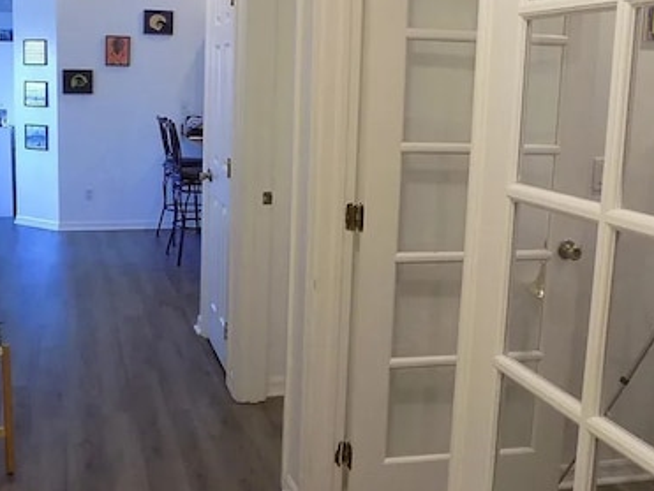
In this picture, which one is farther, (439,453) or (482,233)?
(439,453)

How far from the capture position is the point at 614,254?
4.06 ft

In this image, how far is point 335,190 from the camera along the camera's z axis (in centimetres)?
228

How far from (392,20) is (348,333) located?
38.6 inches

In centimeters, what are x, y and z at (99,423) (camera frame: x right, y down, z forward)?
(-97, 76, 315)

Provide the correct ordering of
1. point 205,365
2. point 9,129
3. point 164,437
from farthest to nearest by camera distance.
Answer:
1. point 9,129
2. point 205,365
3. point 164,437

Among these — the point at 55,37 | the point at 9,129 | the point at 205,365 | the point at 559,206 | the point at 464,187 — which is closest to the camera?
the point at 559,206

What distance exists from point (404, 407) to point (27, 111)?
5581mm

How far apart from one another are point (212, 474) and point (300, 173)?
1.23m

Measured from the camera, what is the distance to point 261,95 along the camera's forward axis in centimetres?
327

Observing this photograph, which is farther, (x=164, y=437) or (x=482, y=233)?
(x=164, y=437)

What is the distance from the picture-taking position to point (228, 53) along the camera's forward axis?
3477mm

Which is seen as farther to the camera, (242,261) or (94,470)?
(242,261)

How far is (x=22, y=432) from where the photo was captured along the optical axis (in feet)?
9.89

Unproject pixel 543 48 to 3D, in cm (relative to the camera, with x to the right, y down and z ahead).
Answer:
(40, -37, 141)

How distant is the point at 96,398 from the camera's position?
3.38m

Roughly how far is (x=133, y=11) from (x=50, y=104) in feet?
3.89

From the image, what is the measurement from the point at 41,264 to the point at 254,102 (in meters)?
3.06

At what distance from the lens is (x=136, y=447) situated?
9.80ft

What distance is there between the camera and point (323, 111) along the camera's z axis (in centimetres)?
222

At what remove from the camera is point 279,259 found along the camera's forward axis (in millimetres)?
3400

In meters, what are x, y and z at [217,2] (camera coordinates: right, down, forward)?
(-0.55, -1.24, 3.65)

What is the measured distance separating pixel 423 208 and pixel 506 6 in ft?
3.40
